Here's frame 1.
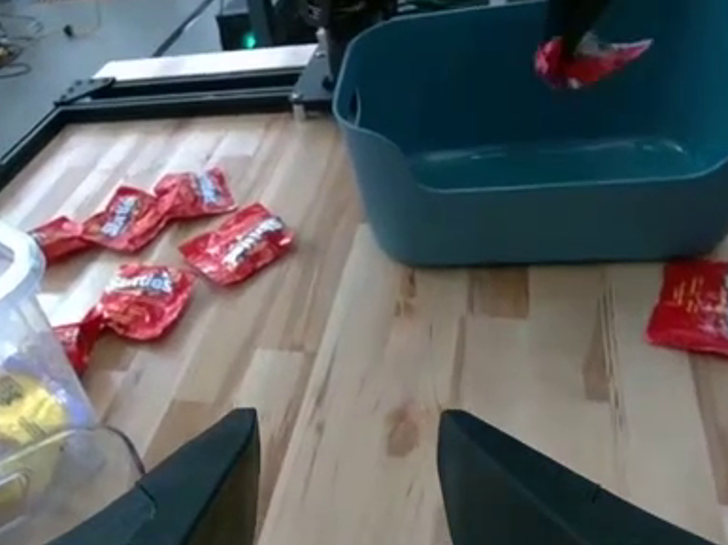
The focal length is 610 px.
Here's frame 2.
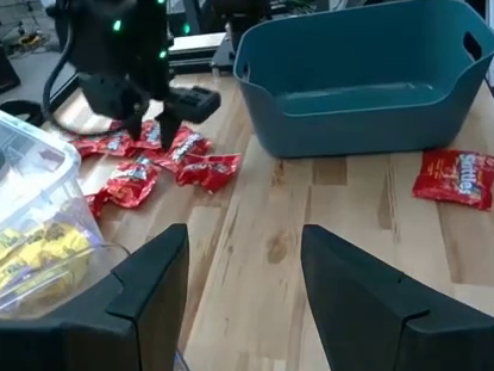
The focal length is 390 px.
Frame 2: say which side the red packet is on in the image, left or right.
Right
